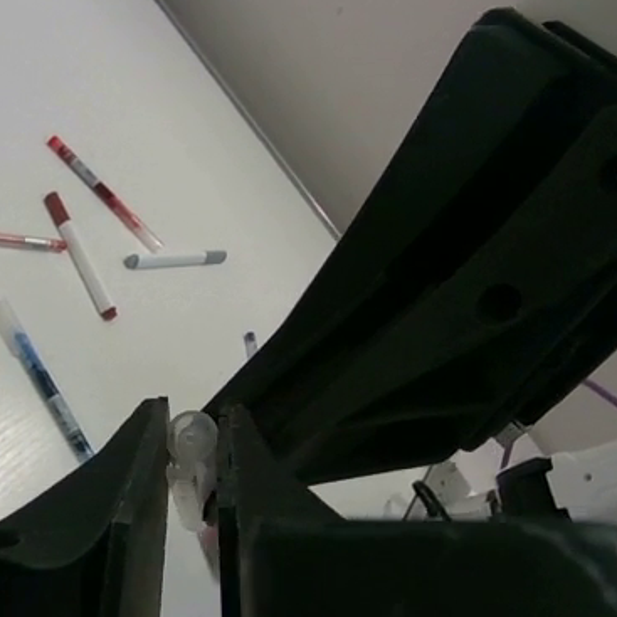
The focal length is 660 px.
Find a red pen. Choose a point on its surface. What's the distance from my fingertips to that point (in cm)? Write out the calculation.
Where the fingertips would meet: pixel (190, 417), depth ~ 14.9 cm
Red pen: pixel (110, 199), depth ~ 61.4 cm
Forward = object depth - fingertip depth = 61.4 - 14.9 = 46.5 cm
Right of the fingertips ~ -9.6 cm
Down from the fingertips ~ -14.5 cm
Distance = sqrt(forward**2 + right**2 + down**2) = sqrt(46.5**2 + (-9.6)**2 + (-14.5)**2) = 49.6 cm
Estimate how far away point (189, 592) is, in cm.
48.7
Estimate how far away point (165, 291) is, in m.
0.612
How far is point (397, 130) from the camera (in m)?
0.837
